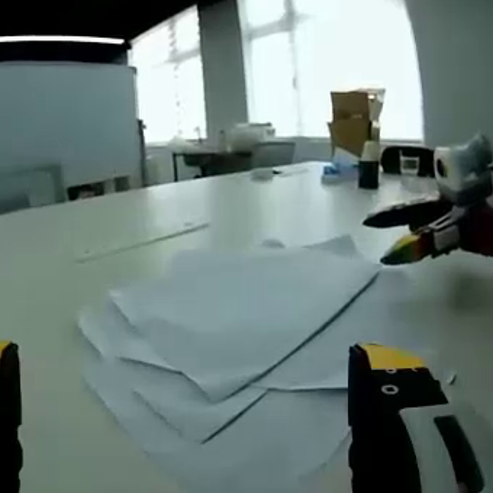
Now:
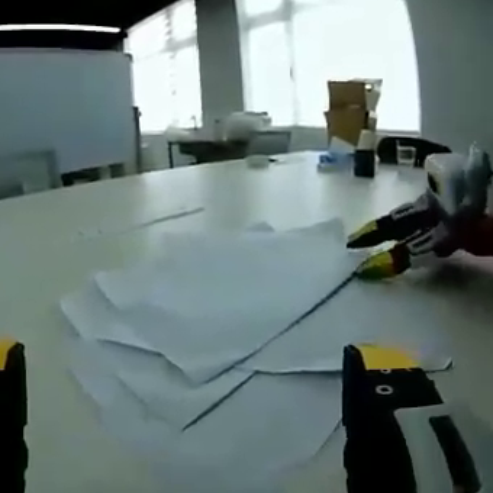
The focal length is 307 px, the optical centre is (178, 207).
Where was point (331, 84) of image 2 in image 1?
[334, 95]
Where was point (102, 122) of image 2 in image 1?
[107, 135]
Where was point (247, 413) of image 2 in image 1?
[263, 426]
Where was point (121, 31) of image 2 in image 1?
[124, 42]
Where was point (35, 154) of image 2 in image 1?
[41, 167]
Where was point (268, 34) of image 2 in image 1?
[272, 44]
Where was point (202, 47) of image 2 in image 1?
[205, 58]
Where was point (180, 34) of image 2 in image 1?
[183, 45]
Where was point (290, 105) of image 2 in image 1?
[294, 115]
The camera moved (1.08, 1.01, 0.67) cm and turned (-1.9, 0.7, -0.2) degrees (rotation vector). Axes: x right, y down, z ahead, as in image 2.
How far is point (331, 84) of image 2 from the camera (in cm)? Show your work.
Match in image 1: (334, 95)
Lens distortion: too large to triangulate
Depth ≈ 144.7 cm
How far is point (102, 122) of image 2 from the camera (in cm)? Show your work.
Match in image 1: (107, 135)
Lens distortion: small
Without the rotation = (107, 135) rotated by (1.9, -0.7, 0.2) degrees = (103, 124)
Parallax in y = 124 − 122 = 2 px, too small to triangulate
Depth ≈ 146.6 cm
